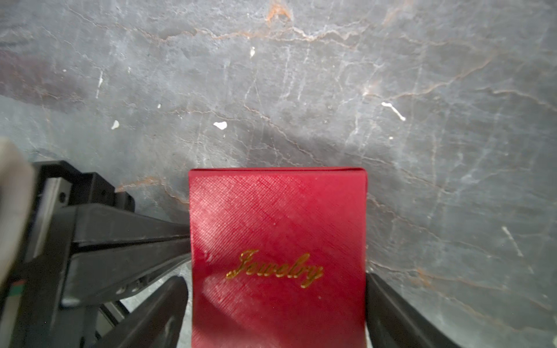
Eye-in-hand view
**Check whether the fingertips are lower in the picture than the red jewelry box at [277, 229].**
Yes.

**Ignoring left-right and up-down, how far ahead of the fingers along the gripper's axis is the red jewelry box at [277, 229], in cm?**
0.7 cm.

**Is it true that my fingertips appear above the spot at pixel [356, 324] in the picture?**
Yes.

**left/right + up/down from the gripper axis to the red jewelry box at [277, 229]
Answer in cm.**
0.1 cm to the right / 2.6 cm up.

